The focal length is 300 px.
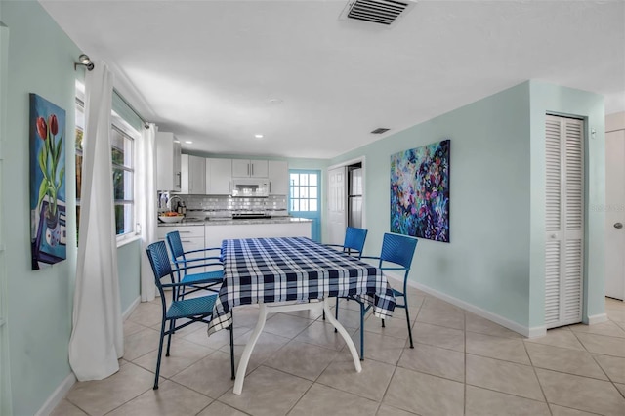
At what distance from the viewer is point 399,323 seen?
9.65 ft

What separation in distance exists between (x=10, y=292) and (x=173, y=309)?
2.80 feet

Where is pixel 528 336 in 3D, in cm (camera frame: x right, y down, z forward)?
(188, 112, 261)

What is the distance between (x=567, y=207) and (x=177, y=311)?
349 cm

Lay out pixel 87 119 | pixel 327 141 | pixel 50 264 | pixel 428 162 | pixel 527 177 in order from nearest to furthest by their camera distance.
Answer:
1. pixel 50 264
2. pixel 87 119
3. pixel 527 177
4. pixel 428 162
5. pixel 327 141

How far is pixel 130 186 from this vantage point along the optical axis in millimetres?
3535

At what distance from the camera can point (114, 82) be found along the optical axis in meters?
2.60

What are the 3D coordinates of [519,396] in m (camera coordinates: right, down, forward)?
(1.26, 1.16, 1.83)

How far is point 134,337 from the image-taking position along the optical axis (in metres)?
2.65

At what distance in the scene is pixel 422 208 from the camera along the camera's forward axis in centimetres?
387

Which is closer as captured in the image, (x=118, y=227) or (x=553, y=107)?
(x=553, y=107)

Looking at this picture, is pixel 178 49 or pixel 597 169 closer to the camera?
pixel 178 49

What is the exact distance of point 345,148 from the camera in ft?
19.5

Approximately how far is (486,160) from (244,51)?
98.4 inches

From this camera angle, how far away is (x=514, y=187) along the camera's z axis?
108 inches

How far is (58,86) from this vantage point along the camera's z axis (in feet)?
5.96

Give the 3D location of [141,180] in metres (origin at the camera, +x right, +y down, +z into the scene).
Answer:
(-2.04, -0.33, 3.56)

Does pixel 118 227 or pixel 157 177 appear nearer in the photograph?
pixel 118 227

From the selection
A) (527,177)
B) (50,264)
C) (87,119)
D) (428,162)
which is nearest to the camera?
(50,264)

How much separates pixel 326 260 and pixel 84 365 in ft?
5.81

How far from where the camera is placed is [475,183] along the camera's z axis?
3.16 m

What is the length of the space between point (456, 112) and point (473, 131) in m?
0.35

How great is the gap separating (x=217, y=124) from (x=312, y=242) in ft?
7.41
